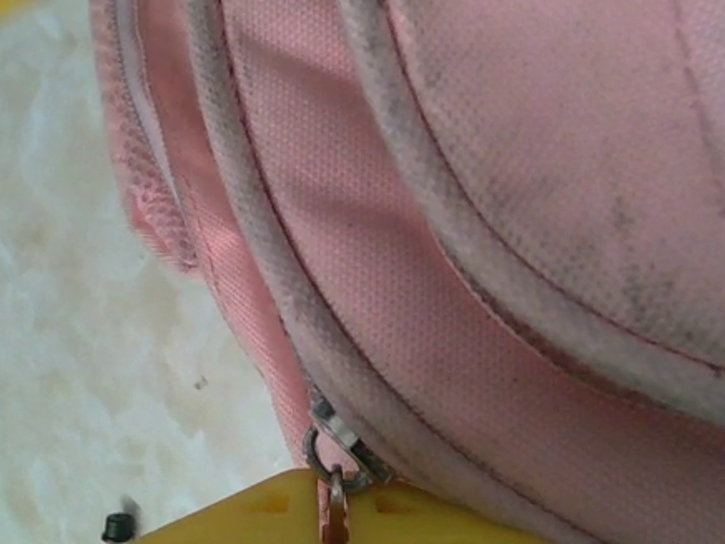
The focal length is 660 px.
**How far is the spot at (212,483) from where the picture was taken in inches? Answer in a sentence.**
The depth of the spot at (212,483) is 8.7 inches.

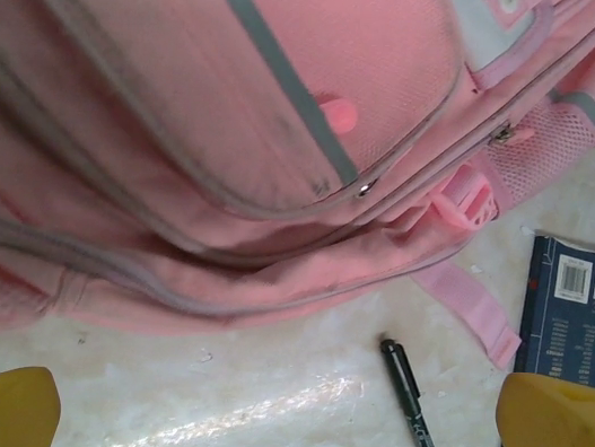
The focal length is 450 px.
**How far is the blue booklet at pixel (585,330) from where the picture was taken in inches? Answer in a sentence.**
The depth of the blue booklet at pixel (585,330) is 12.5 inches.

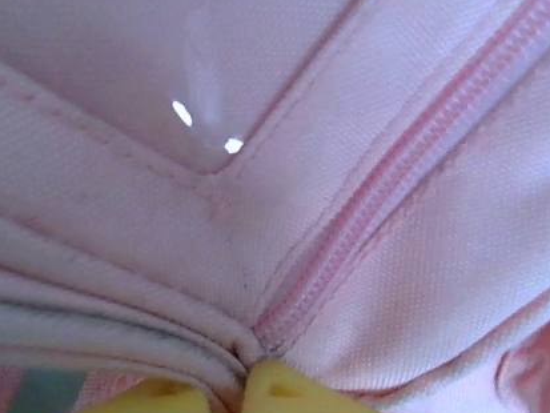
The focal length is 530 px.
**How far is the zip at pixel (446,117) from where the picture was taken in inches? Answer in a sentence.**
The depth of the zip at pixel (446,117) is 3.7 inches.

